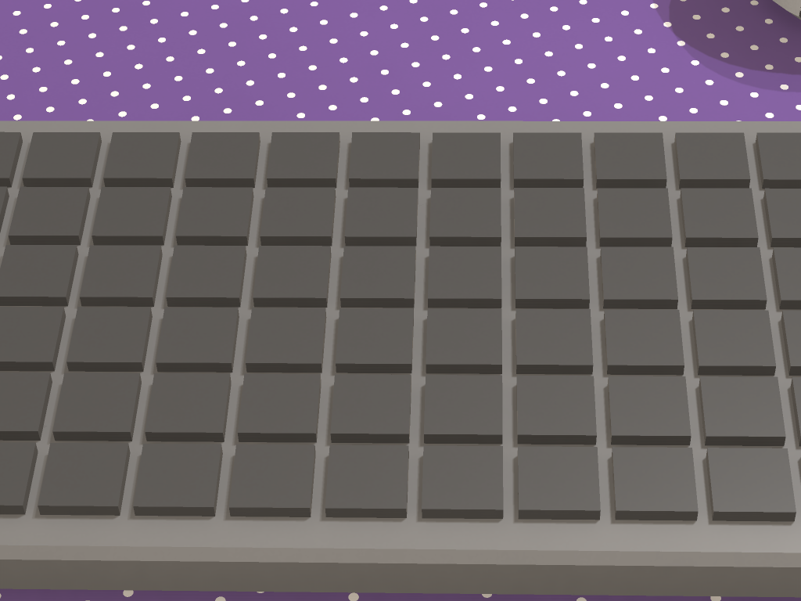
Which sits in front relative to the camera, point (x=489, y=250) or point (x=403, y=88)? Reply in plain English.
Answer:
Of point (x=403, y=88) and point (x=489, y=250), the one nearer the lens is point (x=489, y=250).
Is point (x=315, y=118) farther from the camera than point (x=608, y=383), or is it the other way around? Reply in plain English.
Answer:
Between point (x=315, y=118) and point (x=608, y=383), the more distant from the lens is point (x=315, y=118).
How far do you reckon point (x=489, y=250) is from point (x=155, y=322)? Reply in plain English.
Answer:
The 3D distance between point (x=489, y=250) and point (x=155, y=322) comes to 7.5 cm.
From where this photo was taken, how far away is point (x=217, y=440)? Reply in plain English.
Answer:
From where the picture was taken, point (x=217, y=440) is about 39.5 cm away.
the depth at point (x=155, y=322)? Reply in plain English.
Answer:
The range from the camera to point (x=155, y=322) is 41.9 cm.
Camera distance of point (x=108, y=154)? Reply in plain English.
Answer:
The depth of point (x=108, y=154) is 45.2 cm.
